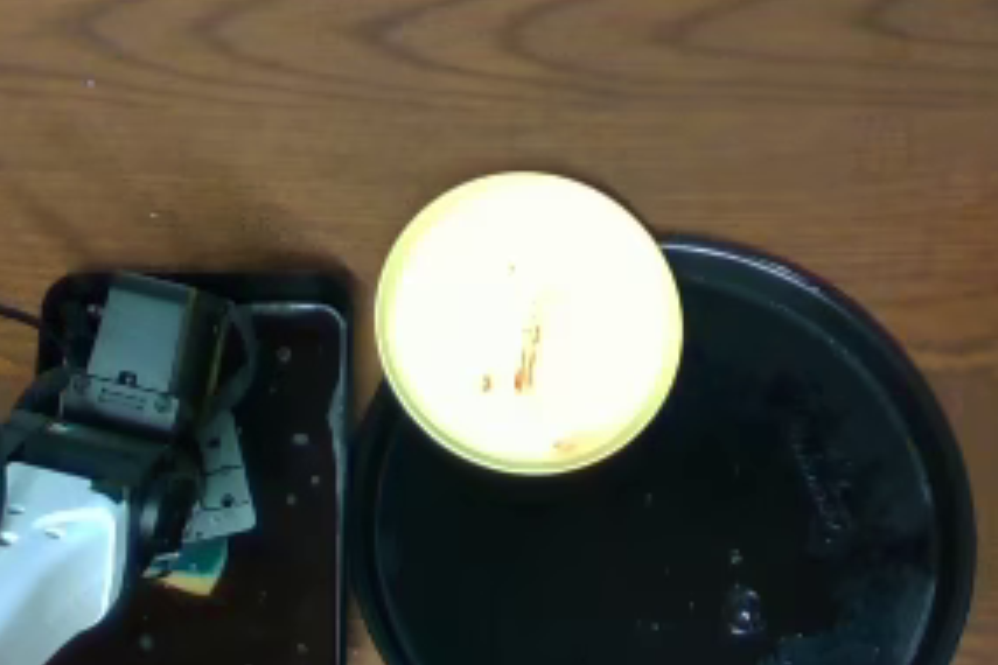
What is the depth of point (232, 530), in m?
0.821
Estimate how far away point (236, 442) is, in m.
0.820
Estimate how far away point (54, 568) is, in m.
0.575
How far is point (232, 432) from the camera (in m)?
0.820
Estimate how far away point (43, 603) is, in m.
0.572
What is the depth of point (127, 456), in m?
0.643
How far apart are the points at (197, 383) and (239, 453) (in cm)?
10.3
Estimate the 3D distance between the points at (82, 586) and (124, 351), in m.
0.134
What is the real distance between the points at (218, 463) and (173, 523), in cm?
14.7
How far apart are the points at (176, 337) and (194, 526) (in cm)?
15.4
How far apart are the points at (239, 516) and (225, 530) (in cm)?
1.0
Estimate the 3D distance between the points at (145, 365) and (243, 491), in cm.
14.2
